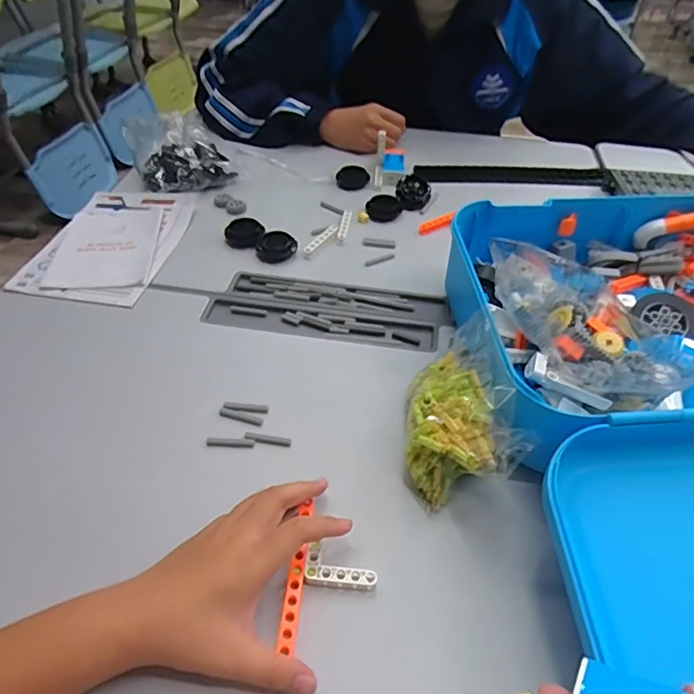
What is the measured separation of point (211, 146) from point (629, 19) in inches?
84.90

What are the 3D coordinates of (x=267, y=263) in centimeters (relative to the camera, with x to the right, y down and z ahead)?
(-9.1, -9.5, 60.0)

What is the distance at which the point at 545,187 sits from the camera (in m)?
0.744

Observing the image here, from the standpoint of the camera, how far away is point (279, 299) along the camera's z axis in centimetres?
56.2

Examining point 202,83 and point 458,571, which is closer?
point 458,571

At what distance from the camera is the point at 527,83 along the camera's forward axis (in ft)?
2.755

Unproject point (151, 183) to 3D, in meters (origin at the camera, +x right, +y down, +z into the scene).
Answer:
(-0.250, -0.208, 0.670)

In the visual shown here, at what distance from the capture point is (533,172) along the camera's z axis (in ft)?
2.534

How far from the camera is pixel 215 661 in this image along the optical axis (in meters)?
0.307

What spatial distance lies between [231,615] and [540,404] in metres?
0.243

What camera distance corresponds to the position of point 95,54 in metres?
1.558

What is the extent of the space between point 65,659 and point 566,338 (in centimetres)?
39.8

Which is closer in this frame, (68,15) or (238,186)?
(238,186)

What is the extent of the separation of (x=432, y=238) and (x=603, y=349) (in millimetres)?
278

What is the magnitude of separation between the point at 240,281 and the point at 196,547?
0.317 metres

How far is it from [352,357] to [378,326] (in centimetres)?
5.3

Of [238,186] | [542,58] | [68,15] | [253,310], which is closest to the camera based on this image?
[253,310]

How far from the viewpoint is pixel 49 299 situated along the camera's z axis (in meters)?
0.532

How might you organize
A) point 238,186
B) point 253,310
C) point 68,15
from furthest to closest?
point 68,15 > point 238,186 > point 253,310

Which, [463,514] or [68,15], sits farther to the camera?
[68,15]

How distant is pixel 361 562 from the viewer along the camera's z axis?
372 mm

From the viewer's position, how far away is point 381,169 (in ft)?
2.400

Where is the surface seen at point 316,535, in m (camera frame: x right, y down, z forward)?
(-0.020, 0.125, 0.348)
